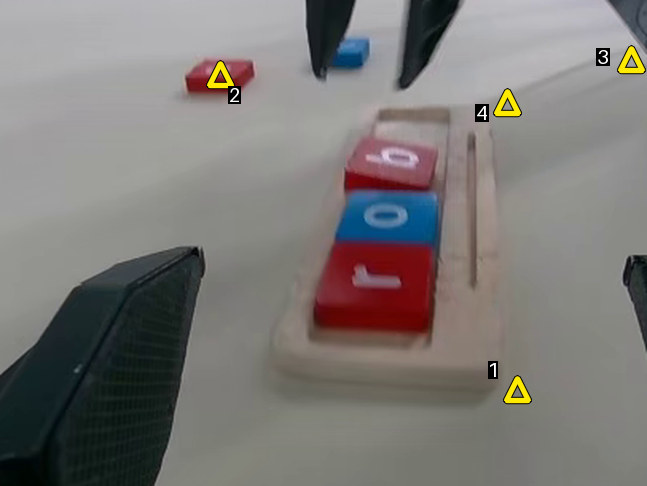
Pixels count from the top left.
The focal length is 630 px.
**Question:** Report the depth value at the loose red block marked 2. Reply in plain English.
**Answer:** The depth of the loose red block marked 2 is 332 millimeters.

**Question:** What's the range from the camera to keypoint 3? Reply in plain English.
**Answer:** The range from the camera to keypoint 3 is 345 millimeters.

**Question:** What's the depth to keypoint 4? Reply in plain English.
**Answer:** The image puts keypoint 4 at a depth of 286 millimeters.

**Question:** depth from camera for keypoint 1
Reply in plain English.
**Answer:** Relative to the camera, keypoint 1 sits at a depth of 148 millimeters.

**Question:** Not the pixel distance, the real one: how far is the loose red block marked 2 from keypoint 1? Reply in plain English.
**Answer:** Between the loose red block marked 2 and keypoint 1, the distance is 243 millimeters.

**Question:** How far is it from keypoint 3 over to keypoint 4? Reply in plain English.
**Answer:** As the crow flies, keypoint 3 to keypoint 4 is 116 millimeters.

